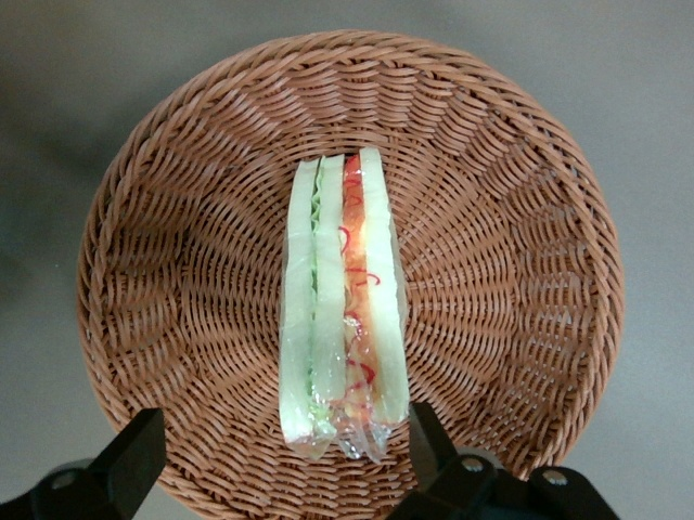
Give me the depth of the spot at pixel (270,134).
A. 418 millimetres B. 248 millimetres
B
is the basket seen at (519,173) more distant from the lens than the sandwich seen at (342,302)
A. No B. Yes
B
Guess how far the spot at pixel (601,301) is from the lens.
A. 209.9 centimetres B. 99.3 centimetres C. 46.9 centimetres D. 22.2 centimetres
D
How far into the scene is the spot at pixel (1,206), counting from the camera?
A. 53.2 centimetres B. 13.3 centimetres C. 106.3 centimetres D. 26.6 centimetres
D
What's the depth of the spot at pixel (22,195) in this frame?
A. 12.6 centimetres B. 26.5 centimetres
B
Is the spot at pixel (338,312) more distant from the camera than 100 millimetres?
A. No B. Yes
B
